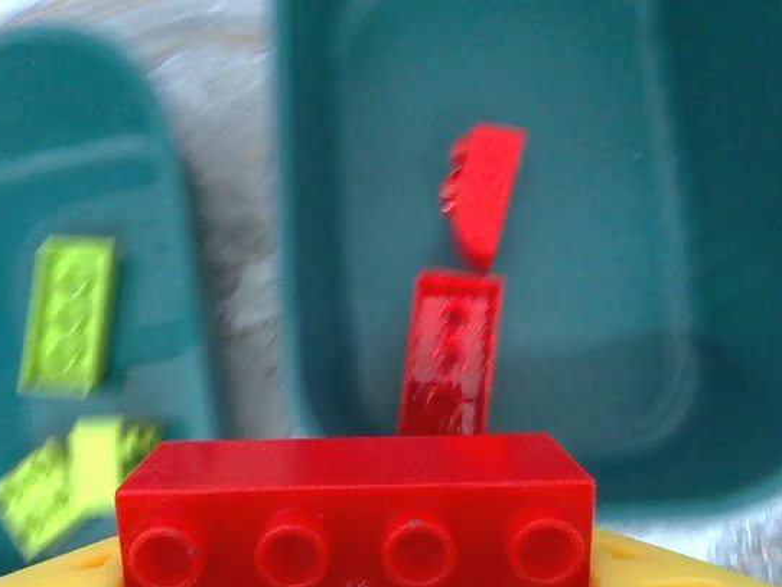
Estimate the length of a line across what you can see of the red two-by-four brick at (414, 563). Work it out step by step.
True span ≈ 5.9 cm
Edges: (123, 563), (589, 563)
Span in pixels = 589 − 123 = 466 px
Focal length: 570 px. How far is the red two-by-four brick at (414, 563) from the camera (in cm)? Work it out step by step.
Distance from the camera = focal length × true span ÷ span in pixels = 570 × 5.9 ÷ 466 = 7.2 cm
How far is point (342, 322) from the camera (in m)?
0.232
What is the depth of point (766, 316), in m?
0.175
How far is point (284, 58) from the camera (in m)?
0.198
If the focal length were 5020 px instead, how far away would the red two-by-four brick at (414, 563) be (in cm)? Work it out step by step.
Distance from the camera = focal length × true span ÷ span in pixels = 5020 × 5.9 ÷ 466 = 63.6 cm
